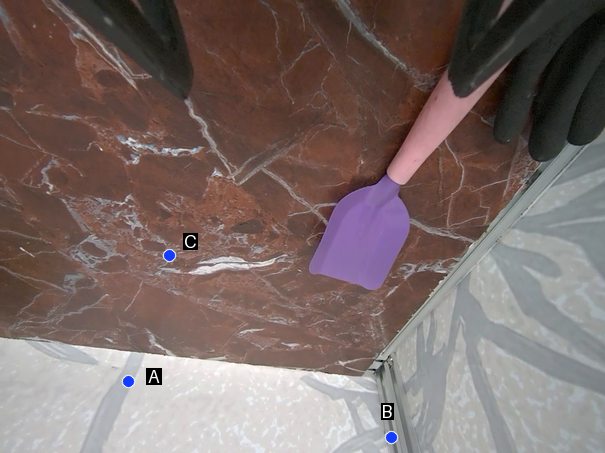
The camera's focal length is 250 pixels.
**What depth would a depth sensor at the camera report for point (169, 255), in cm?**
The range from the camera to point (169, 255) is 24.7 centimeters.

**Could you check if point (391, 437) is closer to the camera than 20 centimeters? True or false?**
false

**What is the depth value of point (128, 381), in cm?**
The depth of point (128, 381) is 35.7 centimeters.

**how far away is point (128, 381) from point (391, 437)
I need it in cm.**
Point (391, 437) and point (128, 381) are 37.7 centimeters apart.

